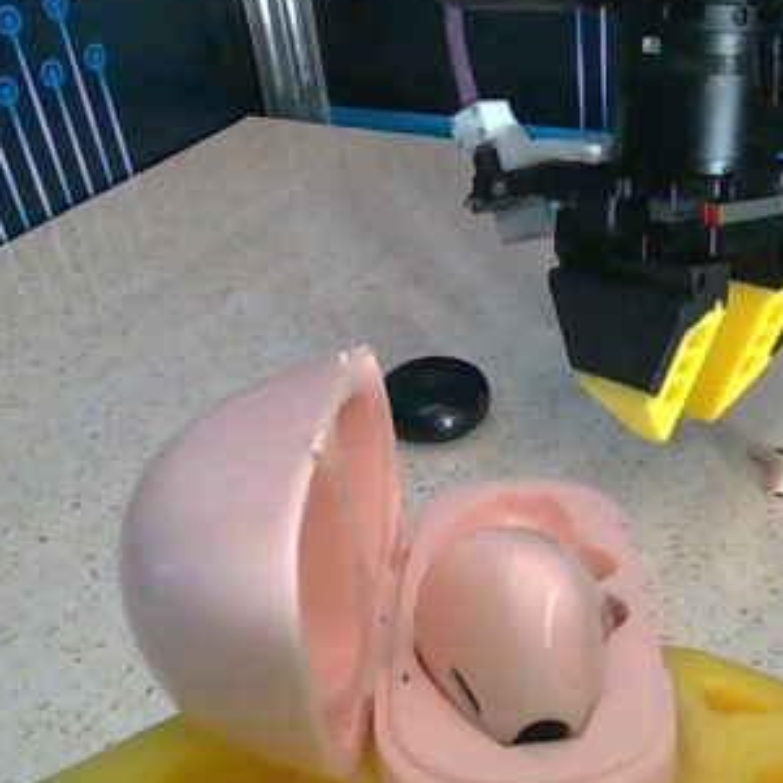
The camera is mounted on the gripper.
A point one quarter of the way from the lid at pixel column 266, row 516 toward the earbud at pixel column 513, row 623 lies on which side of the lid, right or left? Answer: Right.
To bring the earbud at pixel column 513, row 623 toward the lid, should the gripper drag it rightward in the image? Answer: No.
